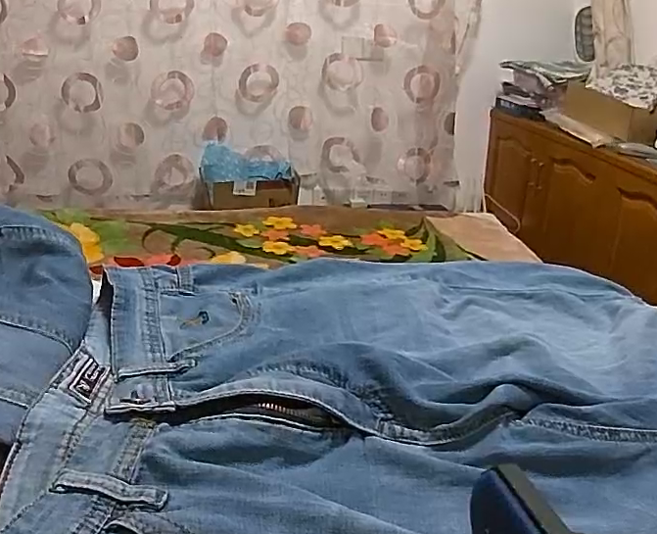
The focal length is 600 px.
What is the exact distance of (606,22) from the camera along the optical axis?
196.0cm

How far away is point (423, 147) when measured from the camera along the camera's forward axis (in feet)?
7.406

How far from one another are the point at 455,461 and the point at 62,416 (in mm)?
221

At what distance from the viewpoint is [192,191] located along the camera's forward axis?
83.63 inches

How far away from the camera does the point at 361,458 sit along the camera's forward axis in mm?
323

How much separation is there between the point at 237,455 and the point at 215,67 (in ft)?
6.278

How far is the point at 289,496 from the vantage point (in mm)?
270

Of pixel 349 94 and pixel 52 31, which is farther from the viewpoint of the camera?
pixel 349 94

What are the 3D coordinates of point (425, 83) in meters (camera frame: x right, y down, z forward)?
(0.378, -0.680, 2.182)

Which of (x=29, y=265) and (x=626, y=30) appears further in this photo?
(x=626, y=30)

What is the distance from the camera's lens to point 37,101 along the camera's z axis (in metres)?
1.884

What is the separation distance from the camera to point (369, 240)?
4.572 feet

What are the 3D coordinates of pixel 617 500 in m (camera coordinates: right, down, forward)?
(0.178, 0.132, 0.312)

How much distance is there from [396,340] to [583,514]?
0.596 ft

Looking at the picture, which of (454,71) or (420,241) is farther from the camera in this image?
(454,71)

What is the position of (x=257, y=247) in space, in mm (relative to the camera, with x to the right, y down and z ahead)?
(-151, -42, 1278)

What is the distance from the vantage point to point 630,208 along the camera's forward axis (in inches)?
63.27

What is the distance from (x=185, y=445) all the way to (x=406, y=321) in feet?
0.707

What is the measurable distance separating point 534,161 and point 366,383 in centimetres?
191.2

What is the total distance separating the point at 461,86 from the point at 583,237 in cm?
79.6

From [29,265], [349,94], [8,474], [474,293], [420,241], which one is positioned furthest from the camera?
[349,94]

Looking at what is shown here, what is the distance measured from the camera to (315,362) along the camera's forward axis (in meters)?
0.363

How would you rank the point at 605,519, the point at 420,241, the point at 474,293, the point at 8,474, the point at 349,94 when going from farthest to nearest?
1. the point at 349,94
2. the point at 420,241
3. the point at 474,293
4. the point at 605,519
5. the point at 8,474
